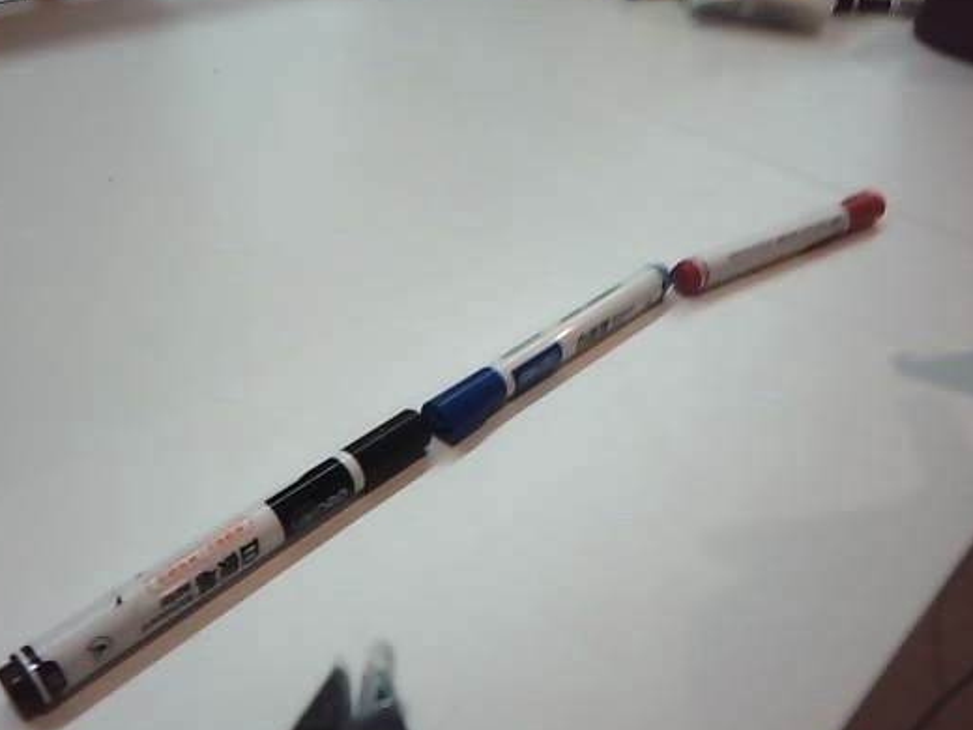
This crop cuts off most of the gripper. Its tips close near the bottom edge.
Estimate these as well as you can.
Q1. how much to nudge the hand left or right for the blue-capped marker at (466, 403)
(Unit: inches)
A1. Right 0.7 inches.

Q2. How far forward along the approach axis does the blue-capped marker at (466, 403) sit relative to the gripper's fingertips?
Options: 34.3 inches | 7.4 inches | 73.9 inches | 16.0 inches
A2. 7.4 inches

